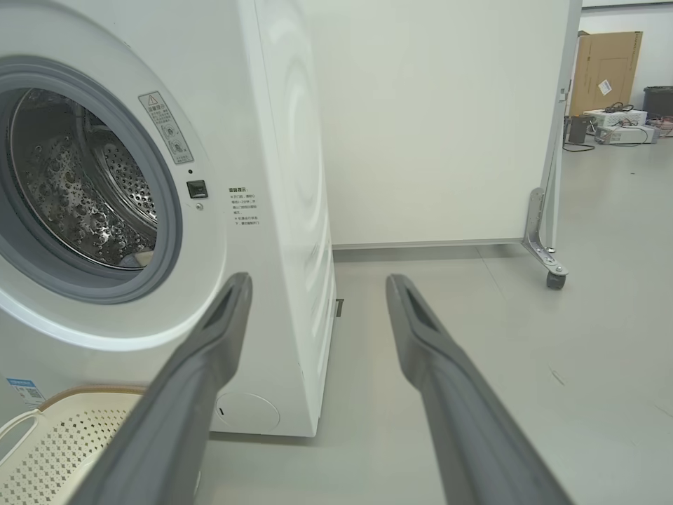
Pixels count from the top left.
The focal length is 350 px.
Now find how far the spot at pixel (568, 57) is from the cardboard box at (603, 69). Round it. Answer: 209 cm
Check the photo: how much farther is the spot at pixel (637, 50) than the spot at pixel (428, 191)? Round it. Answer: 125 cm
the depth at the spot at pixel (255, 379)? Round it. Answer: 51 cm
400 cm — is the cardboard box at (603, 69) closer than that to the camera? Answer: yes
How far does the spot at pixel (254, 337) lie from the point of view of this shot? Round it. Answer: 47 cm
